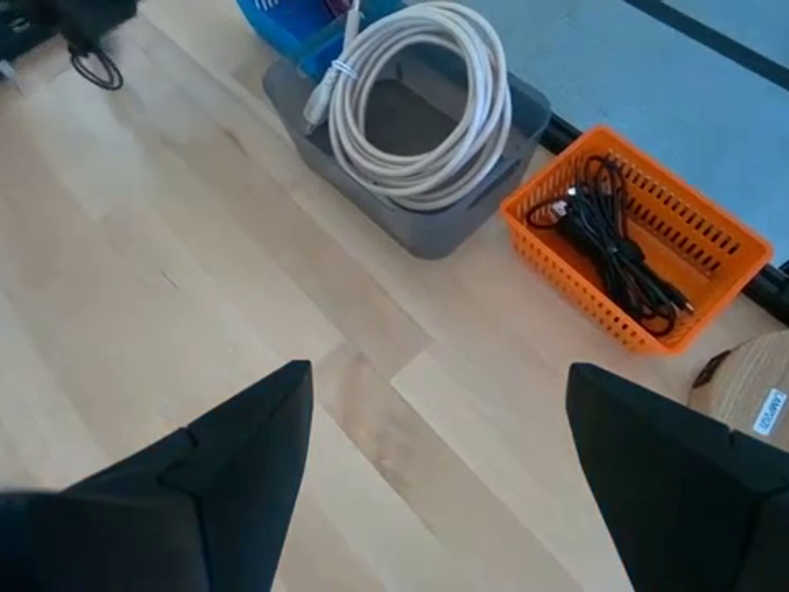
**How much farther forward along the tool axis is the orange basket seen at x=640, y=239 than the fingertips?**
0.316 m.

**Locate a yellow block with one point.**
Not in frame.

